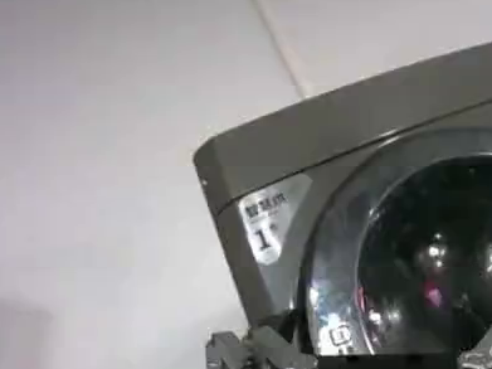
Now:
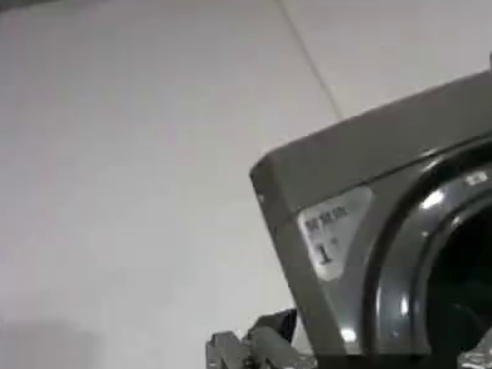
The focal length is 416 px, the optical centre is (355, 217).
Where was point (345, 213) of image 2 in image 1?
[284, 199]
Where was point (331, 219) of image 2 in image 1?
[270, 205]
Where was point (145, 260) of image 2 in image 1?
[95, 238]
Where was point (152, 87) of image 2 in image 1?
[99, 57]
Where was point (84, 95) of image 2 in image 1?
[23, 62]
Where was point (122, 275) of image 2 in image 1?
[71, 253]
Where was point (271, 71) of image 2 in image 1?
[226, 43]
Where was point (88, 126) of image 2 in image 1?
[29, 97]
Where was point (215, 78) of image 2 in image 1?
[167, 49]
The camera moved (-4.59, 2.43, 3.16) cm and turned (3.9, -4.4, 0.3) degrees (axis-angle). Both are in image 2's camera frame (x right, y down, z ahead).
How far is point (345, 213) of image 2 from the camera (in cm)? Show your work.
In image 1: (284, 199)
Lens distortion: small
Corrected for the turn = (284, 199) rotated by (-3.9, 4.4, -0.3) degrees = (317, 228)
Shift in x = 317 - 345 = -28 px
Pixels from centre = 317 - 355 = -38 px
Depth = (focal length * move right - pixels from centre * move ahead) / shift = (416 * (-4.59) - (-38) * 3.16) / (-28) = (-1909.44 - (-120.08)) / (-28) = -1789.36 / (-28) = 63.9 cm
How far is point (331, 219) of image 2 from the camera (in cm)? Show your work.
In image 1: (270, 205)
Lens distortion: small
Corrected for the turn = (270, 205) rotated by (-3.9, 4.4, -0.3) degrees = (303, 234)
Shift in x = 303 - 331 = -28 px
Pixels from centre = 303 - 355 = -52 px
Depth = (focal length * move right - pixels from centre * move ahead) / shift = (416 * (-4.59) - (-52) * 3.16) / (-28) = (-1909.44 - (-164.32)) / (-28) = -1745.12 / (-28) = 62.3 cm
